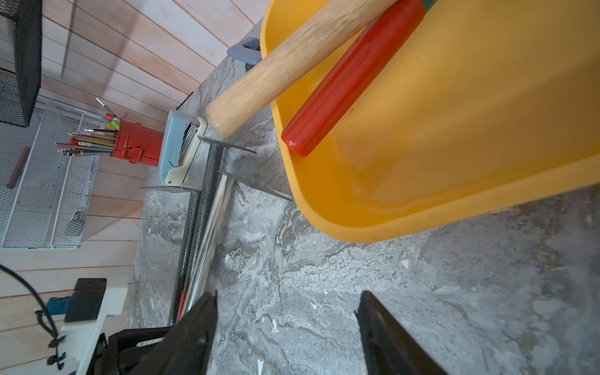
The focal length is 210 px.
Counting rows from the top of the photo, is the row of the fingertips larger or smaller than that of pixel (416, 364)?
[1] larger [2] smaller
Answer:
2
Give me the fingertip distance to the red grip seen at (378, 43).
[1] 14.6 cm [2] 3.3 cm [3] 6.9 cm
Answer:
1
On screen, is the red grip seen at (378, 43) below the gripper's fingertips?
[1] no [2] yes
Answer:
1
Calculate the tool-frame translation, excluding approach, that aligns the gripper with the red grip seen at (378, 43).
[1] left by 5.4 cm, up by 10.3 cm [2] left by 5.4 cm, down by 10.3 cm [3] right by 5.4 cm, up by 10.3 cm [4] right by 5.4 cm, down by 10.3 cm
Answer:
3
